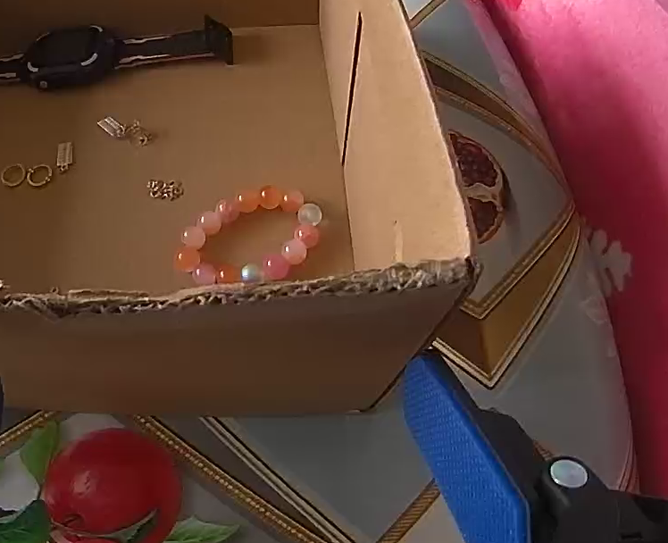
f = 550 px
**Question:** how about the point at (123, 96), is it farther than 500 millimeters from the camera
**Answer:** No.

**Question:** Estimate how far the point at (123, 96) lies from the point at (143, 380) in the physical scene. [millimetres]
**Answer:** ~177 millimeters.

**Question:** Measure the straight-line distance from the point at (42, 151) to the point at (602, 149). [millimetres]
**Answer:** ~297 millimeters.

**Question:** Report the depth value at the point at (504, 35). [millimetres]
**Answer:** ~343 millimeters.

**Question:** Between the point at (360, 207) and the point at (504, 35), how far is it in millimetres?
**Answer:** ~221 millimeters.

